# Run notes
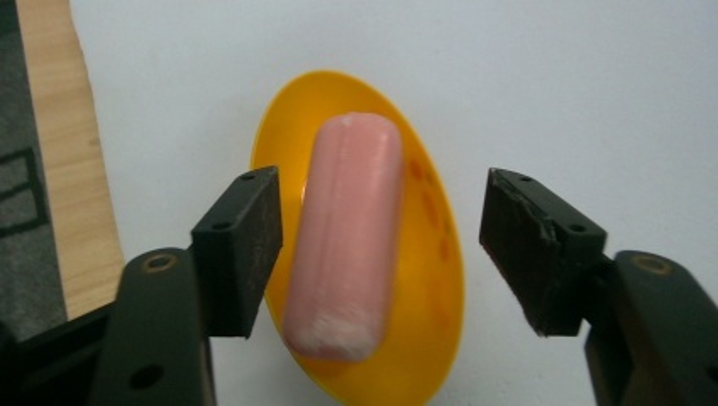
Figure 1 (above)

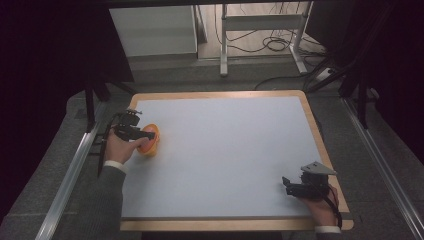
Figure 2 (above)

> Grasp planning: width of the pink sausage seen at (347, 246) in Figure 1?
about 35 mm
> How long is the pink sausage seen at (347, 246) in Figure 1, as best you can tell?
about 88 mm
